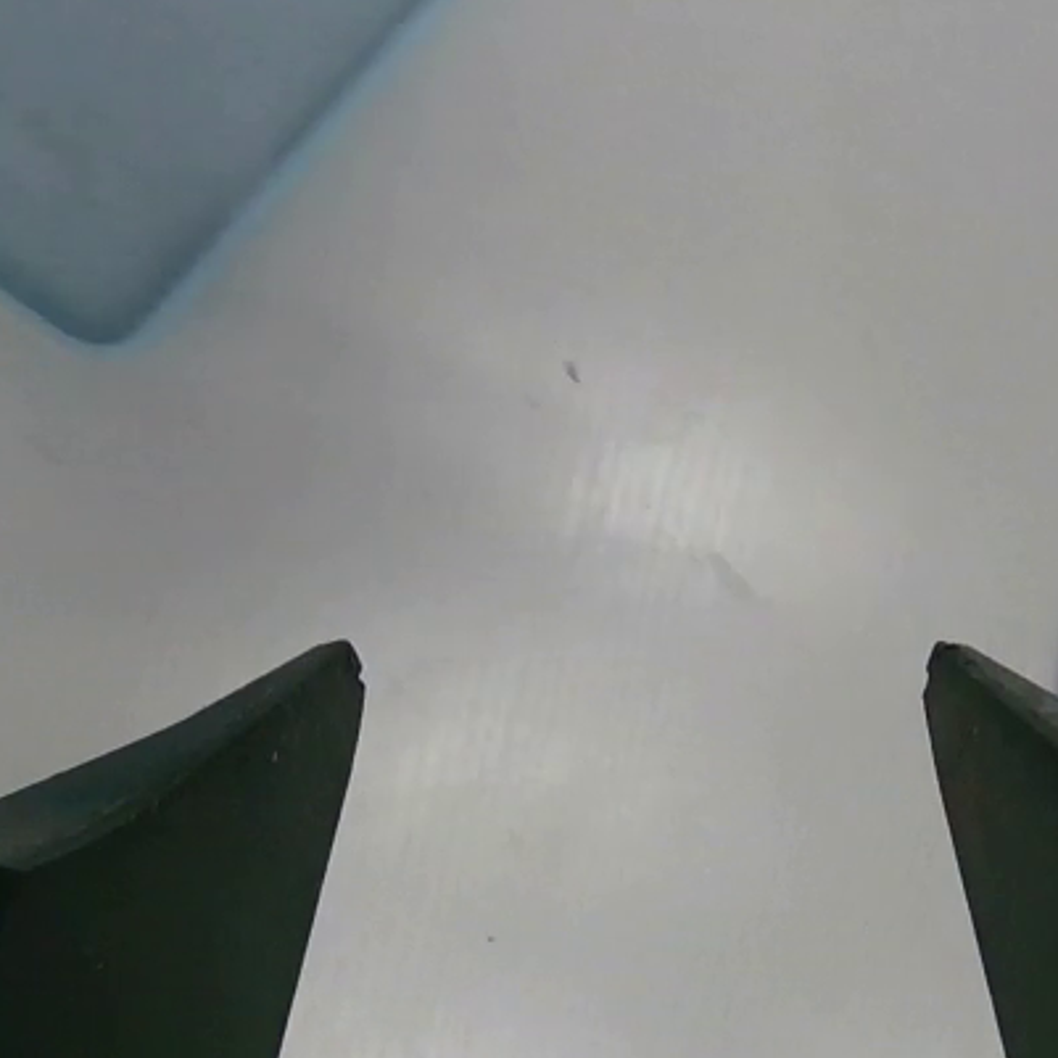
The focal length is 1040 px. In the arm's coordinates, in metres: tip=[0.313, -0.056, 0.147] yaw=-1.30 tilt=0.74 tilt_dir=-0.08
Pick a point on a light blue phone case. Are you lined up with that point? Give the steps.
Light blue phone case: pixel (80, 83)
Going straight down, the gripper lands at: (495, 513)
Offset right in the picture ~ -0.090 m
Offset up in the picture ~ 0.104 m
Picture right, in the arm's axes = (cos(yaw), sin(yaw)) = (cos(-1.30), sin(-1.30)) = (0.267, -0.964)
Picture up, in the arm's axes = (-sin(yaw), cos(yaw)) = (0.964, 0.267)
Move = offset right * picture right + offset up * picture up = -0.090 * (0.267, -0.964) + 0.104 * (0.964, 0.267) = (0.076, 0.115) m
Target = tip + move = (0.313, -0.056) + (0.076, 0.115) = (0.389, 0.059) m
Length of the move = sqrt(0.076**2 + 0.115**2) = 0.138 m
Lined up (within 0.02 m)? 0.138 >= 0.02, so no
